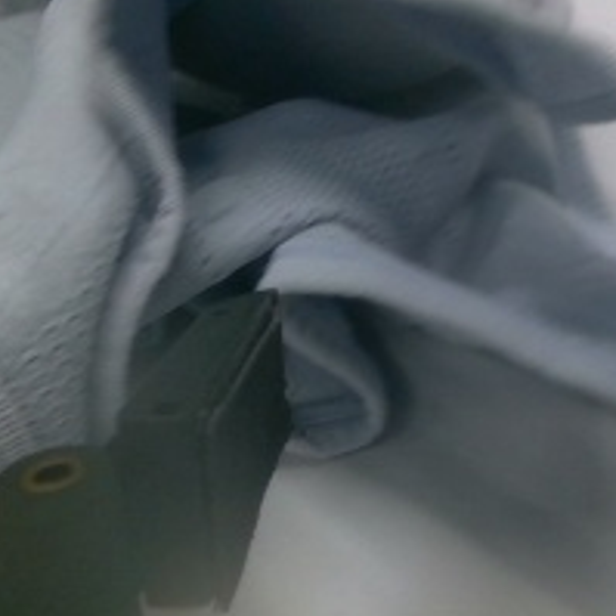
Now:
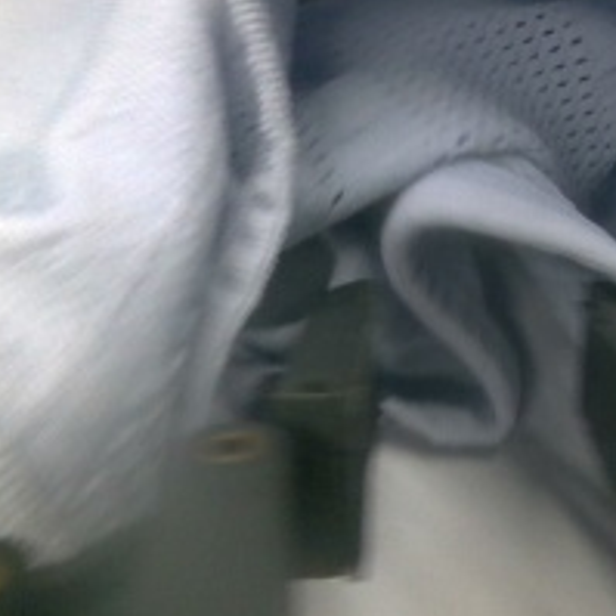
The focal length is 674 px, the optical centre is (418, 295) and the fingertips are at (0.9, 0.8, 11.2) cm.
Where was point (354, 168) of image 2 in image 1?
[219, 239]
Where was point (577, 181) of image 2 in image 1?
[405, 246]
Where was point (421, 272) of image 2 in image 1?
[291, 314]
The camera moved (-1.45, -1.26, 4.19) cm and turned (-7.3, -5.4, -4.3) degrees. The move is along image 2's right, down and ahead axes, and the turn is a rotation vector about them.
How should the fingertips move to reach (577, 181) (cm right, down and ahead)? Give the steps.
Same point in image 1: (405, 246)
Lens distortion: small
With the camera's turn undone = (405, 246) rotated by (7.3, 5.4, 4.3) degrees = (476, 160)
Disparity in x = 476 - 577 = -101 px
Pixels from centre = 476 - 418 = 58 px
Depth = (focal length · move right - pixels from centre · move ahead) / disparity = (674 · (-1.45) - 58 · 4.19) / (-101) = (-977.3 - 243.02) / (-101) = -1220.32 / (-101) = 12.1 cm
Right of the camera = (x - centre x) · depth / focal length = (577 - 418) · 12.1 / 674 = 2.9 cm
Down from the camera = (y - centre y) · depth / focal length = (181 - 295) · 12.1 / 674 = -2.0 cm
Offset = (right, down, depth) - fingertips = (2.9, -2.0, 12.1) - (0.9, 0.8, 11.2) = (2.0, -2.8, 0.9) cm
Between the fingers? no
